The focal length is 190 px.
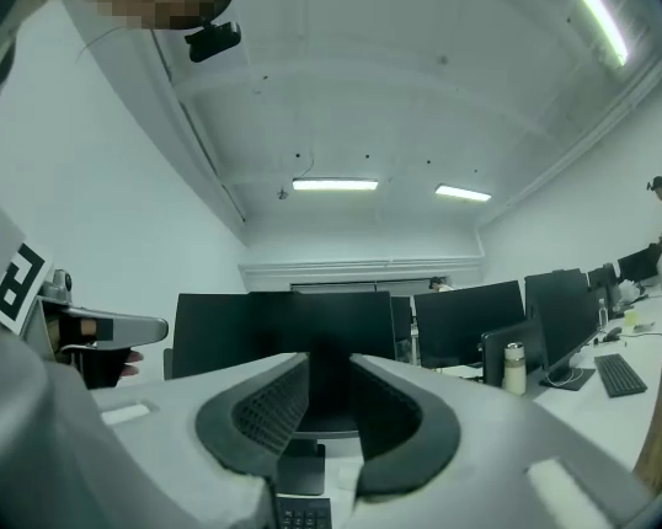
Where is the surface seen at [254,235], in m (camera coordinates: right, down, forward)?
(-1.632, -0.616, 3.758)

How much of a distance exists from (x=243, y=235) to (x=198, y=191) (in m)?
1.585

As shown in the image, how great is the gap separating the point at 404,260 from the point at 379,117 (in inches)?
97.19

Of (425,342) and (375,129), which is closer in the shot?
(425,342)

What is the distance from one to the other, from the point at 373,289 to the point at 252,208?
10.402ft

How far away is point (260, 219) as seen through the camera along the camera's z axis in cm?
387.7

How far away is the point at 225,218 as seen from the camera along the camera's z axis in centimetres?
307.2

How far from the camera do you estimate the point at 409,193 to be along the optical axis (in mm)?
3498

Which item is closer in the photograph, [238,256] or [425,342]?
[425,342]

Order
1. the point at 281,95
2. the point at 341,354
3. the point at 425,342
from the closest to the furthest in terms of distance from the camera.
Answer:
1. the point at 341,354
2. the point at 425,342
3. the point at 281,95

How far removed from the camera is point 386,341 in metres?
0.383

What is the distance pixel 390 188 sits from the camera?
3.380 meters

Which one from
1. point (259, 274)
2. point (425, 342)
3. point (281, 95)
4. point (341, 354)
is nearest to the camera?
point (341, 354)

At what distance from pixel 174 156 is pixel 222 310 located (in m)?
2.434

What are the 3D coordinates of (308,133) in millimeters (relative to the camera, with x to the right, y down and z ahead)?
(-314, -1848, 2299)

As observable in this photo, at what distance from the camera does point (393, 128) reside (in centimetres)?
224.5

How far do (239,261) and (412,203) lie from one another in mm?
3744

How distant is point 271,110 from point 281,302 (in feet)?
8.609

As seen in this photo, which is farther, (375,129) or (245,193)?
(245,193)

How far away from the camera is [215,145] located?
88.82 inches

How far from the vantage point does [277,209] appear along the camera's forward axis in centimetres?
386.5

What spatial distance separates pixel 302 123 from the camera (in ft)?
7.042

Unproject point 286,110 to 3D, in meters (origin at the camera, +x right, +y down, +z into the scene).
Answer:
(-0.563, -1.969, 1.937)
